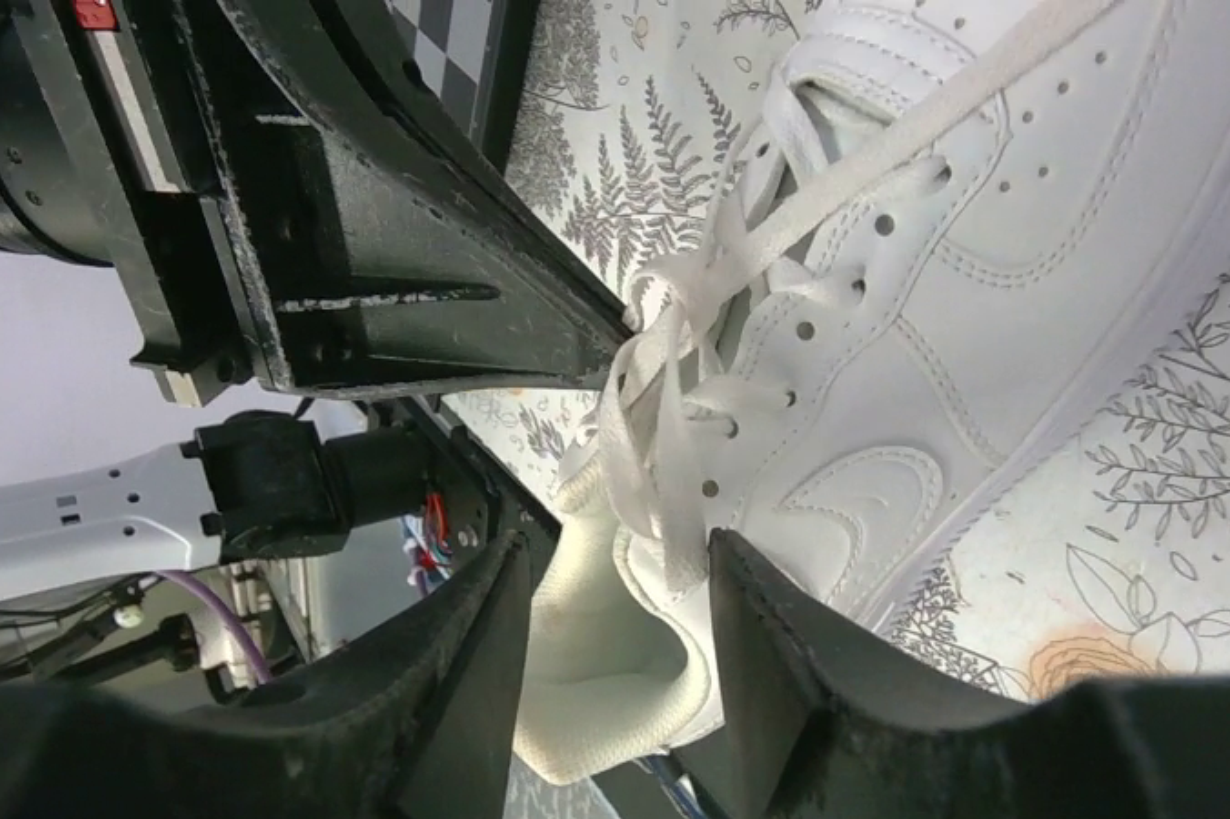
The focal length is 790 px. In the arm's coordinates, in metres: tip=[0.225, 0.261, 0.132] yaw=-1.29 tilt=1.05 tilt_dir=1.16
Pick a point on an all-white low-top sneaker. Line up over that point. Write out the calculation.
All-white low-top sneaker: pixel (1019, 155)
Going straight down, the gripper lands at: (774, 495)
Gap right in the image ≈ 0.032 m
Gap up in the image ≈ 0.070 m
Image right, in the arm's axes = (cos(yaw), sin(yaw)) = (cos(-1.29), sin(-1.29)) = (0.277, -0.961)
Image up, in the arm's axes = (-sin(yaw), cos(yaw)) = (0.961, 0.277)
Move = gap right × image right + gap up × image up = 0.032 × (0.277, -0.961) + 0.070 × (0.961, 0.277) = (0.076, -0.011) m
New position = tip + move = (0.225, 0.261) + (0.076, -0.011) = (0.301, 0.250) m
Length of the move = √(0.076² + (-0.011)²) = 0.077 m
Already lined up (within 0.02 m)? 0.077 ≥ 0.02, so no
